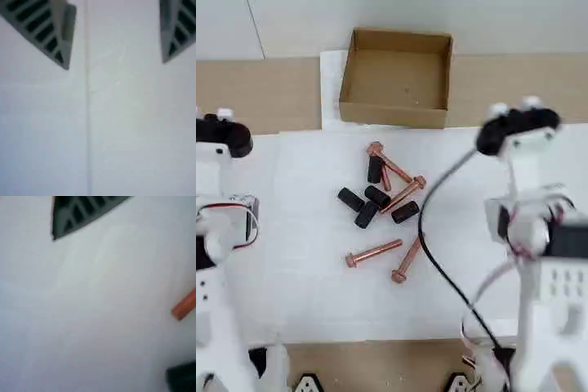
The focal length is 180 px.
### What's the range from the camera to the surface at (0, 215)? A rough figure will do.
27 cm

### Depth to the surface at (183, 235), please. A rough figure will do.
28 cm

### Where along the depth axis is the surface at (116, 212), counting from the camera? A rough figure will do.
27 cm

### If you stretched a string from the surface at (46, 224) straight to the surface at (183, 235), how long would it be? A rough figure will do.
20 cm

### Give an estimate of the distance between the surface at (30, 381) and the surface at (188, 353). A rough figure will do.
22 cm

### i need the depth for the surface at (46, 224)
A rough figure will do.
27 cm

